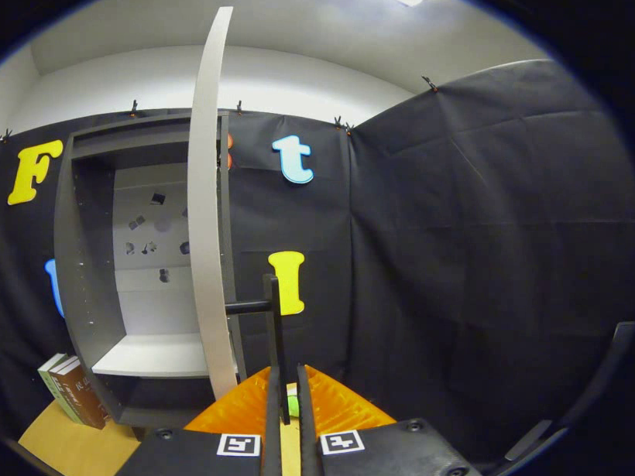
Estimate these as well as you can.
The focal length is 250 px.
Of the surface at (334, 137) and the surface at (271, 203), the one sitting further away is the surface at (334, 137).
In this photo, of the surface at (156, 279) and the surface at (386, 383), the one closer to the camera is the surface at (156, 279).
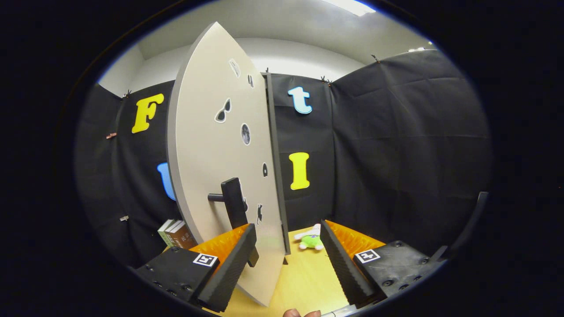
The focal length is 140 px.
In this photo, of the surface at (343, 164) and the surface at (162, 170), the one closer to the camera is the surface at (162, 170).
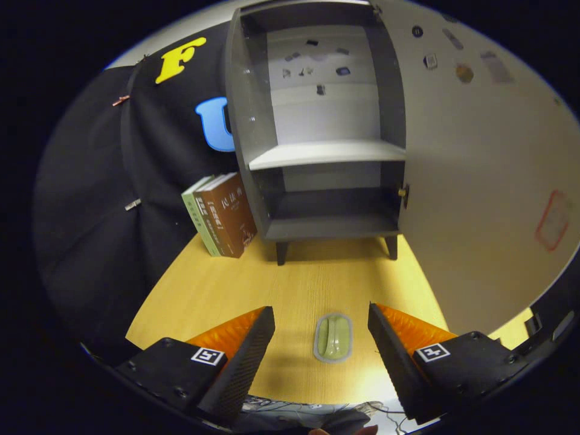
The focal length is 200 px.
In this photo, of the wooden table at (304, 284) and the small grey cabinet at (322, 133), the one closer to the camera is the wooden table.
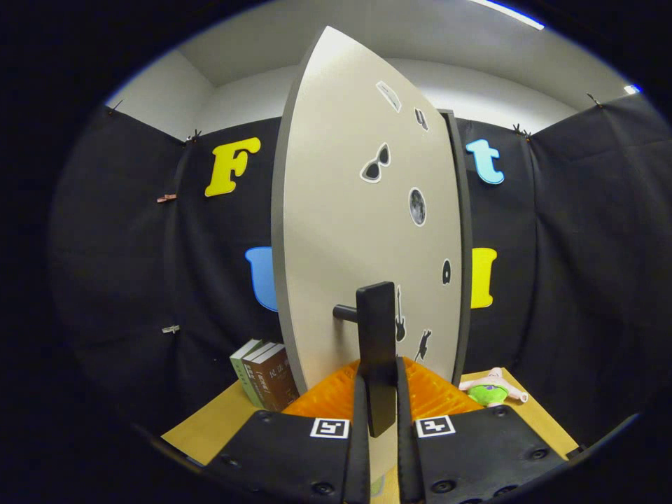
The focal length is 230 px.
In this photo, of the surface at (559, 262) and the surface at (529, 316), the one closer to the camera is the surface at (559, 262).
